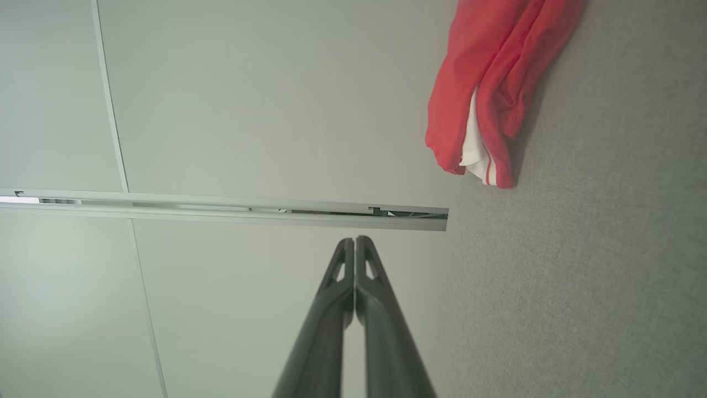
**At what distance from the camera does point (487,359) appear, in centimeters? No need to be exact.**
29 centimeters

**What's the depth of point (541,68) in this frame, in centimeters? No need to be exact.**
23 centimeters

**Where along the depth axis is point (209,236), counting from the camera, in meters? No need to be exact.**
0.61 meters

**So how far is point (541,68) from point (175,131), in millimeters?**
607 millimeters

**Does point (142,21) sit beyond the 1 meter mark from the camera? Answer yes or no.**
no

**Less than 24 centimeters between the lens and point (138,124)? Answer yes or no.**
no

